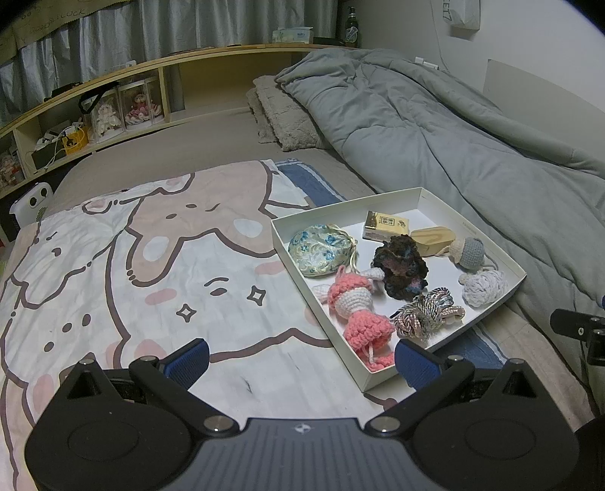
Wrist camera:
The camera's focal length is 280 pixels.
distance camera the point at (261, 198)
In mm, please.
534 millimetres.
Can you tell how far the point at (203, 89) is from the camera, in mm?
Maybe 1068 millimetres.
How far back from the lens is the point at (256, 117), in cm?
92.1 centimetres.
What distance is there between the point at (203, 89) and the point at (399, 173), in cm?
109.0 centimetres
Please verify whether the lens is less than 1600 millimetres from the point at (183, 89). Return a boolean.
True
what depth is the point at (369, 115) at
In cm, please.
Around 64.0 centimetres.
